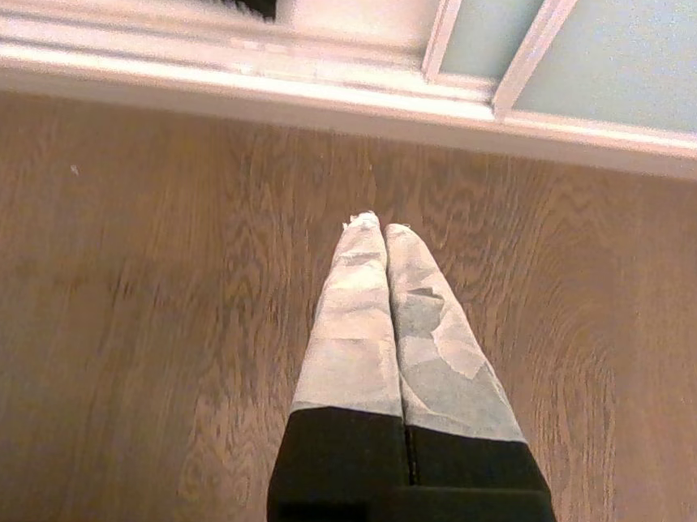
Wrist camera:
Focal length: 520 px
- Along the viewing direction, how far away is the door at (687, 43)? Tell me briefly.
- Somewhere near 53.3 cm.
- Does the point at (96, 461) appear deeper in the image than the point at (526, 246)? (Y/N)
- N.
- Measure the straight-line distance from the point at (494, 26) to the point at (614, 346). Tell me briefly.
- Around 43.1 cm.
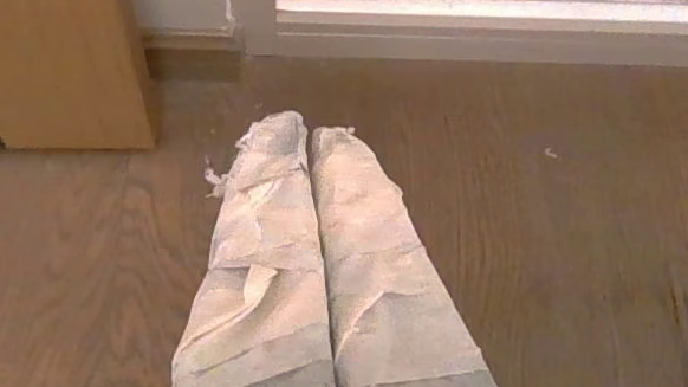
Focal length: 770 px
- Along the viewing direction, how far away is the point at (555, 165)? Tell me briefly.
- Somewhere near 82.4 cm.
- Does the point at (382, 47) appear deeper in the image than the point at (19, 95)? (Y/N)
- Y.
- Measure the straight-line distance from the point at (681, 268) to the point at (382, 47). Tell me briefly.
- Around 36.4 cm.
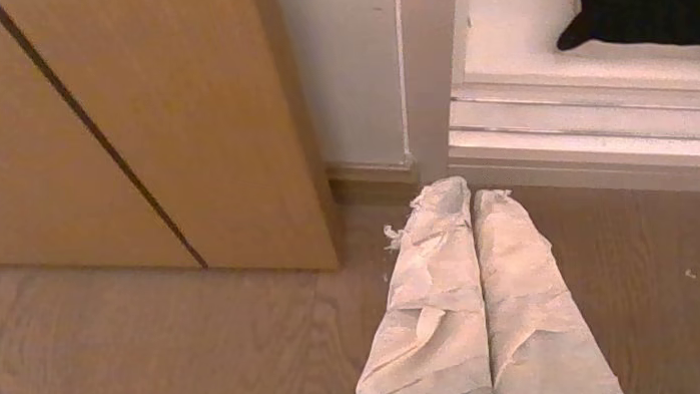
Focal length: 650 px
- Along the viewing direction, how far away is the point at (356, 270)? Tell me briefly.
- Somewhere near 76.5 cm.
- Does the point at (345, 66) appear deeper in the image than the point at (505, 146)? (Y/N)
- N.
- Measure the straight-line distance from the point at (358, 307) to the point at (505, 146). Tell me briefly.
- Around 25.1 cm.
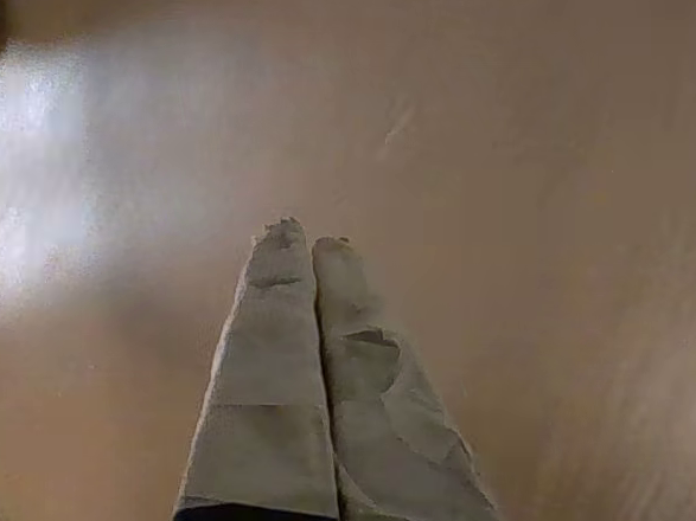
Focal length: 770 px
- Along the viewing direction, how far away is the point at (366, 90)? Tell me briefly.
- Somewhere near 37.4 cm.
- Does the point at (142, 458) appear deeper in the image than the floor at (661, 223)? (Y/N)
- Y.
- Measure the straight-line distance from the floor at (661, 223) to the point at (106, 379). Tell me briefly.
- Around 51.4 cm.
